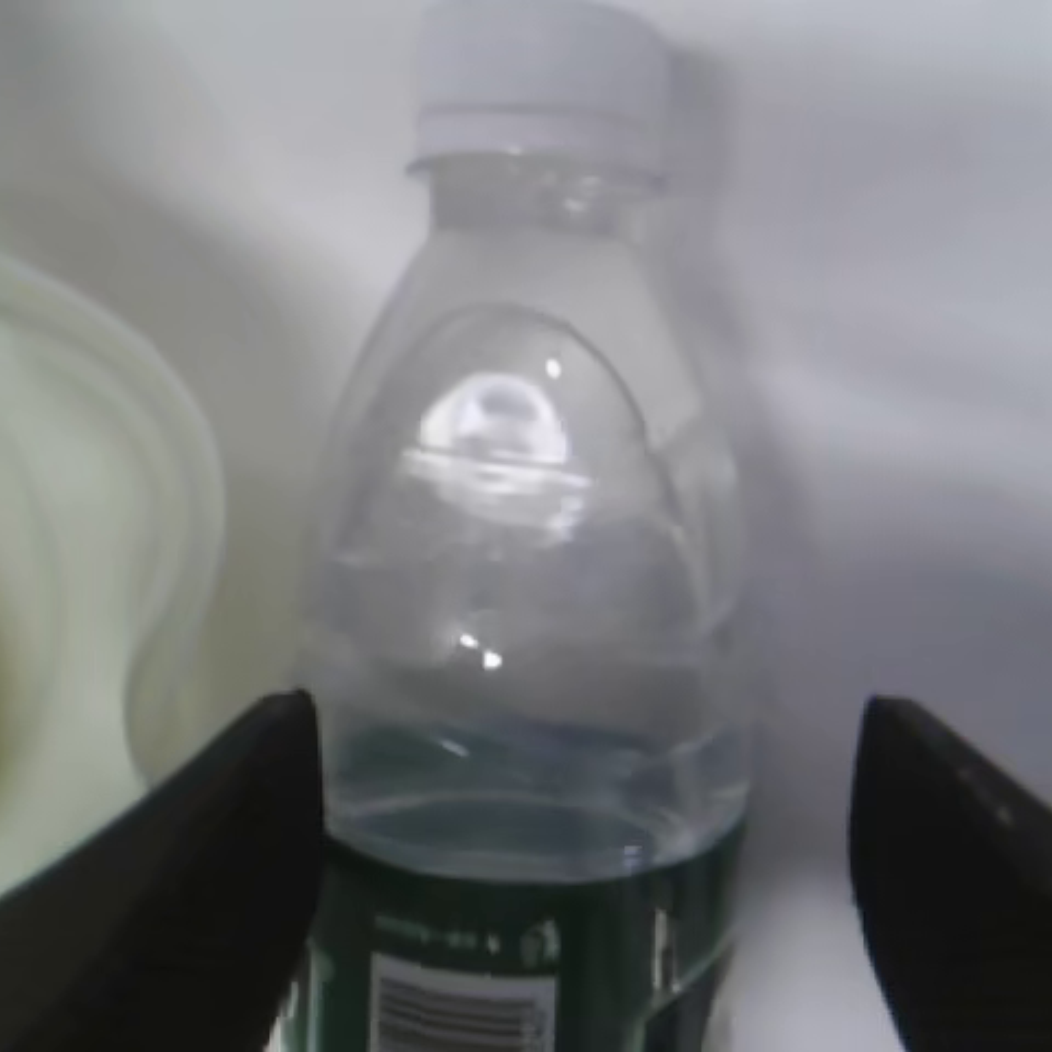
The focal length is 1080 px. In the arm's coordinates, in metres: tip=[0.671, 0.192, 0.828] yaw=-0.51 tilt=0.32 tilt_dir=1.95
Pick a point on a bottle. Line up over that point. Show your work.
Bottle: at (524, 581)
Where the gripper would land: (646, 691)
Error right in the image ~ -0.018 m
Error up in the image ~ 0.015 m
Image right, in the arm's axes = (cos(yaw), sin(yaw)) = (cos(-0.51), sin(-0.51)) = (0.873, -0.488)
Image up, in the arm's axes = (-sin(yaw), cos(yaw)) = (0.488, 0.873)
Move = error right * image right + error up * image up = -0.018 * (0.873, -0.488) + 0.015 * (0.488, 0.873) = (-0.008, 0.022) m
Goal = tip + move = (0.671, 0.192) + (-0.008, 0.022) = (0.663, 0.214) m
Length of the move = sqrt((-0.008)**2 + 0.022**2) = 0.023 m
Lined up before moving (within 0.02 m)? 0.023 >= 0.02, so no
